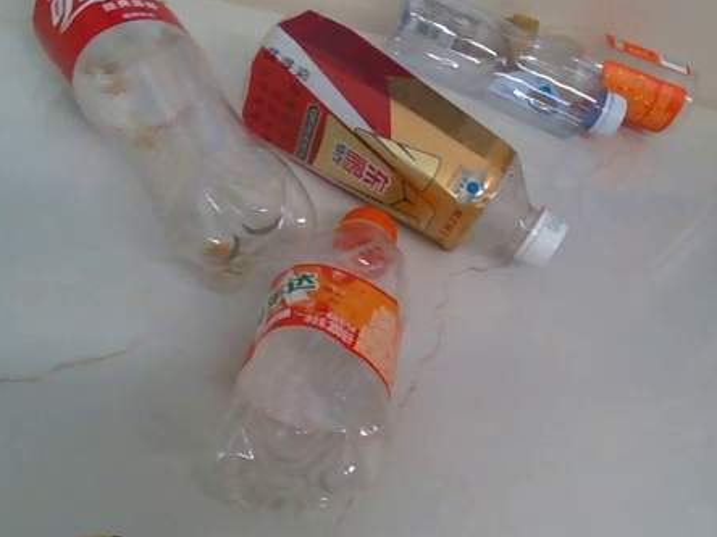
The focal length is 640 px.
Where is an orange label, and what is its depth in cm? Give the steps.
Pixel: (656, 99)
Edges: (629, 124), (648, 74)
Apparent size = sqrt((648 - 629)^2 + (124 - 74)^2) = 53 px
Real size: about 4.1 cm
Distance from the camera = focal length * real size / apparent size = 640 * 4.1 / 53 = 49.5 cm
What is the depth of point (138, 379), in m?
0.248
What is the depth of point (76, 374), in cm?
23.9
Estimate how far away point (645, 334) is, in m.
0.390
